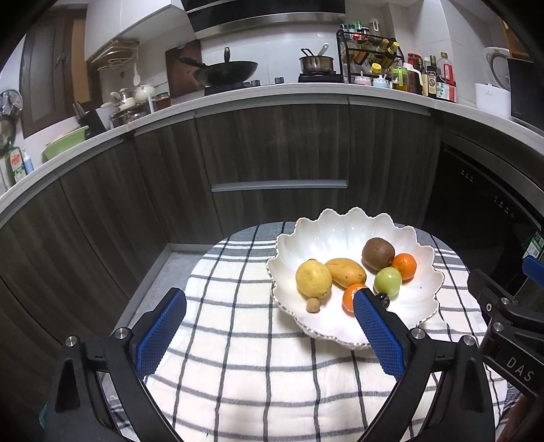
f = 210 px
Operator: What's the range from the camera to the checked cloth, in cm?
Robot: 25.6 cm
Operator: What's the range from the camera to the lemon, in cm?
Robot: 29.6 cm
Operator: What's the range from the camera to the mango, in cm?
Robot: 31.5 cm
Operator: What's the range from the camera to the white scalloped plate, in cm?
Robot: 40.7 cm
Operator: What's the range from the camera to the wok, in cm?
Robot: 74.5 cm
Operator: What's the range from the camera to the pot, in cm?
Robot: 72.2 cm
